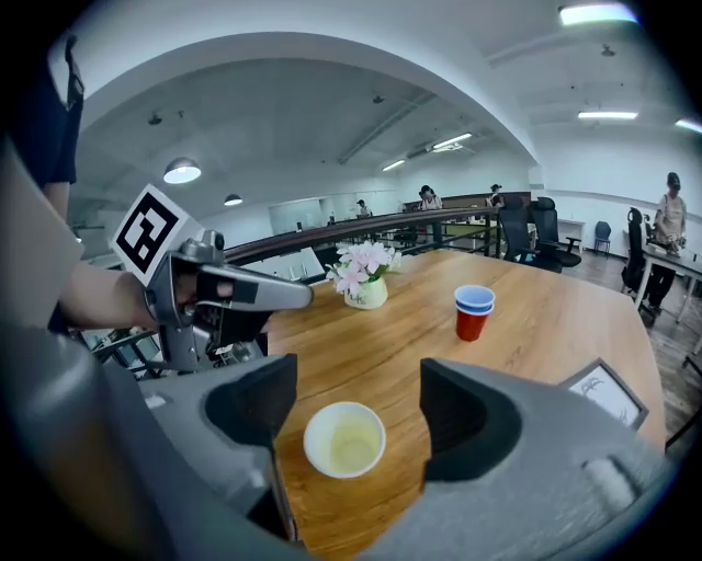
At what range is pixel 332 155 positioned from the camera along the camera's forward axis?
4.757 meters

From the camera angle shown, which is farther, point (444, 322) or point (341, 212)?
point (341, 212)

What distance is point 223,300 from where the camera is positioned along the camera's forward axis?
0.119 metres

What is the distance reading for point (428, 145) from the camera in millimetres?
3992

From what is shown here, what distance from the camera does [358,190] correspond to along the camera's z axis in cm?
585.7

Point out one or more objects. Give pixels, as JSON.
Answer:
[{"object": "pale yellow cup", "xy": [343, 441]}]

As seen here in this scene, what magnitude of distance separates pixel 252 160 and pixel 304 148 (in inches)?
61.96

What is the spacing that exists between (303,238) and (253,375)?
0.719m

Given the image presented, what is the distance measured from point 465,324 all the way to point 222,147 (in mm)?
5211

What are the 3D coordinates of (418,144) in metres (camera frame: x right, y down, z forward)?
(2.016, -4.240, 4.330)

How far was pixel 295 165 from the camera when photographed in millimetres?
4735

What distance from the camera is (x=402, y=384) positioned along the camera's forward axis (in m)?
0.233

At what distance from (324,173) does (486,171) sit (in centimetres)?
530.3

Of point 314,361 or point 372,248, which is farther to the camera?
point 372,248

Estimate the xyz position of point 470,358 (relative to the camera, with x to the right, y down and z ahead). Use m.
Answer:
(0.205, 0.150, 0.244)

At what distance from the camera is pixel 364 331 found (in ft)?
1.225

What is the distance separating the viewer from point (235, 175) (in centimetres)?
401.7

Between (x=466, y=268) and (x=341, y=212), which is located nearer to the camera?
(x=466, y=268)
